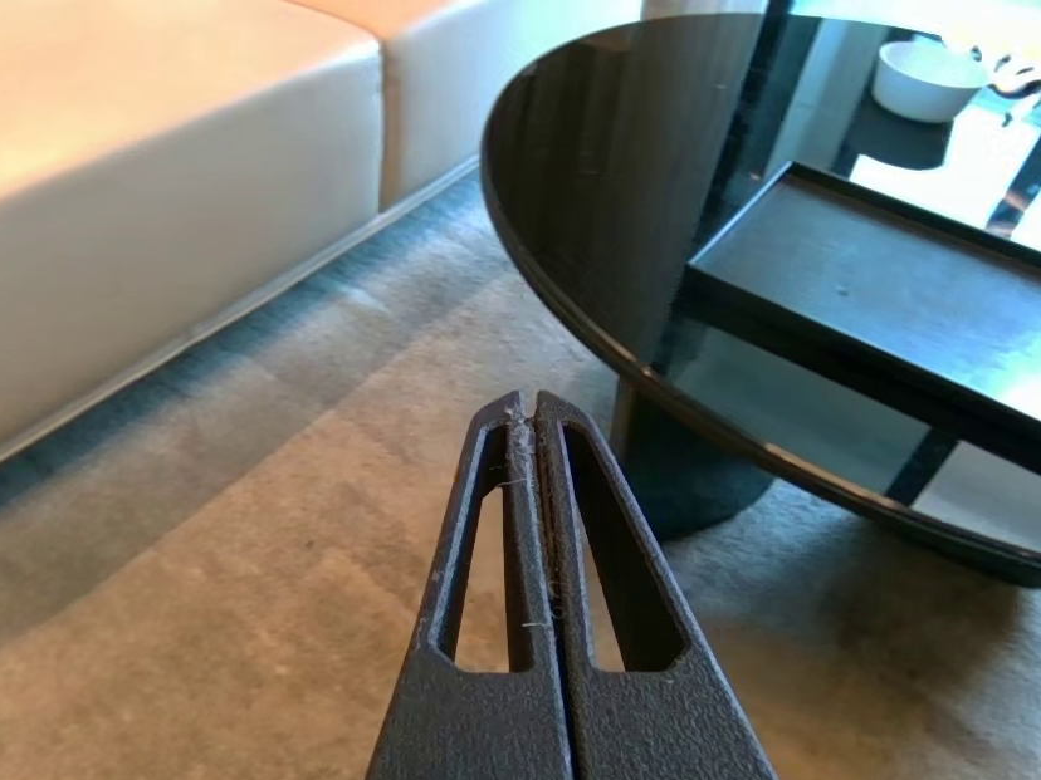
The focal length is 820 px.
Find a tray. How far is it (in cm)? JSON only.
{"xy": [1008, 347], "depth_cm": 61.6}
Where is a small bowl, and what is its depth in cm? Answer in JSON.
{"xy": [930, 77], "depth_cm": 94.6}
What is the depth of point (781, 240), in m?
0.701
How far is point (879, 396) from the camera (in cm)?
57.8
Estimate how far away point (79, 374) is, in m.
0.921
